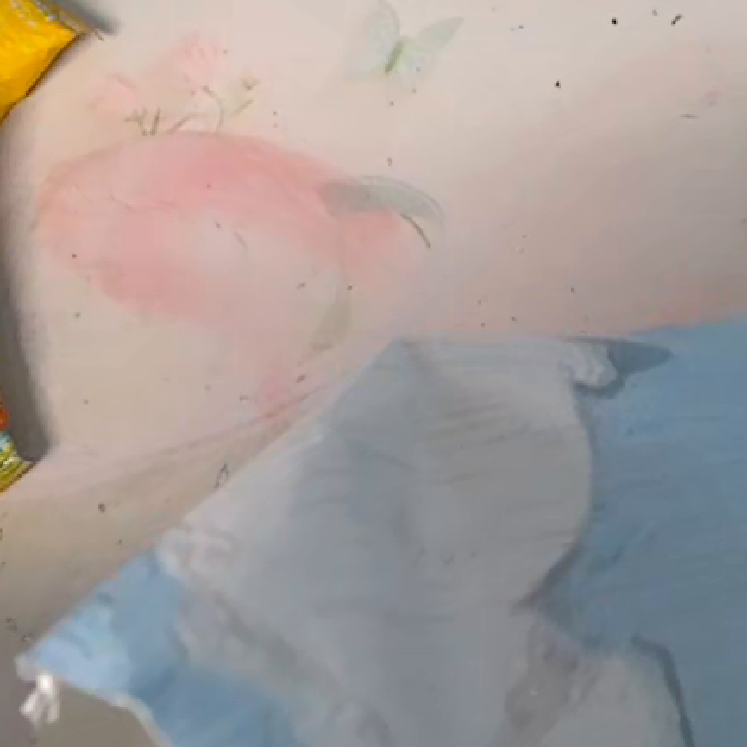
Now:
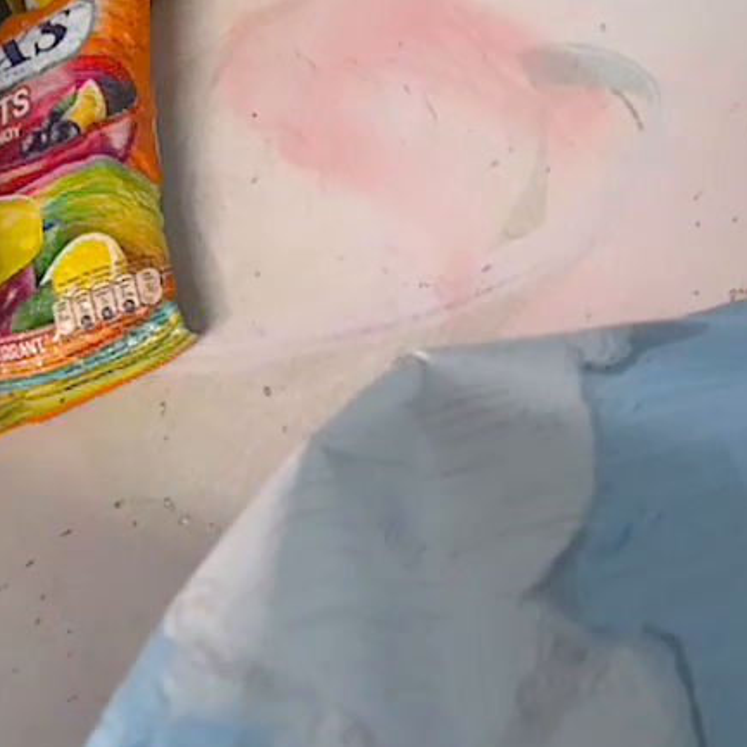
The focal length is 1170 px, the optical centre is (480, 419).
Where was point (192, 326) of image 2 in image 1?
[25, 455]
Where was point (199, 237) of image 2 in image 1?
[27, 371]
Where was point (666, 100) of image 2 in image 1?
[447, 222]
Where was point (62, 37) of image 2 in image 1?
out of view
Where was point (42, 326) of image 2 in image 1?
out of view
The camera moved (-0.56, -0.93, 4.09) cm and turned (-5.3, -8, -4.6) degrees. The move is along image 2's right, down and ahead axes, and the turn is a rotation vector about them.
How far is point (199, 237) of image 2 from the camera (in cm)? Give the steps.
In image 1: (27, 371)
Lens distortion: small, but non-square pixels can throw off triangulation
Depth by eye: about 42.0 cm
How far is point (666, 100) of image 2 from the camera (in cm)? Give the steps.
In image 1: (447, 222)
Lens distortion: small, but non-square pixels can throw off triangulation
Depth by eye: about 36.1 cm
